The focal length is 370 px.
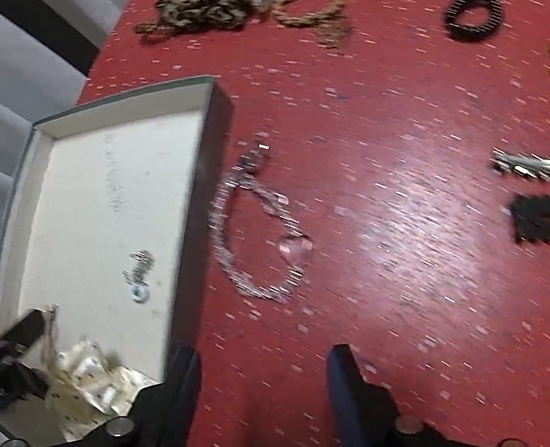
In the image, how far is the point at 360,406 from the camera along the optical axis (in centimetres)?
7.7

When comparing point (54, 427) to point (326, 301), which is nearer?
point (326, 301)

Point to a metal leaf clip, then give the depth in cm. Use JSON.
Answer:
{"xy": [540, 166], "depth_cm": 18.1}

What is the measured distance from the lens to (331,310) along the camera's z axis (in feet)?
0.668

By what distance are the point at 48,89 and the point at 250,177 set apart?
428 mm

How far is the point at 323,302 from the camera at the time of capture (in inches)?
8.12

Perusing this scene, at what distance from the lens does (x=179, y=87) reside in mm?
251

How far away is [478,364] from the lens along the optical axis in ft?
0.555

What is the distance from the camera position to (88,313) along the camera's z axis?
251mm

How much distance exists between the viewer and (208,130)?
23.3 cm

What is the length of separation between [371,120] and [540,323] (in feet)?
0.532

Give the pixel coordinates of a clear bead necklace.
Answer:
(256, 237)

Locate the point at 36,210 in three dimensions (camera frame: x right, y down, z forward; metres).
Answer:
(-0.233, -0.018, 0.310)

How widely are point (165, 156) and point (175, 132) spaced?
0.068ft

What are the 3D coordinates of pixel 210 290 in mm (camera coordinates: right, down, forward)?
(-41, 42, 230)

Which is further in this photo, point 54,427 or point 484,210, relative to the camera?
point 54,427

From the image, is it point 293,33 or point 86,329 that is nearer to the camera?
point 86,329

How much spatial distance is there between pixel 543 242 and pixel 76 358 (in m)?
0.291

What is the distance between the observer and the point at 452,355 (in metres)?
0.175
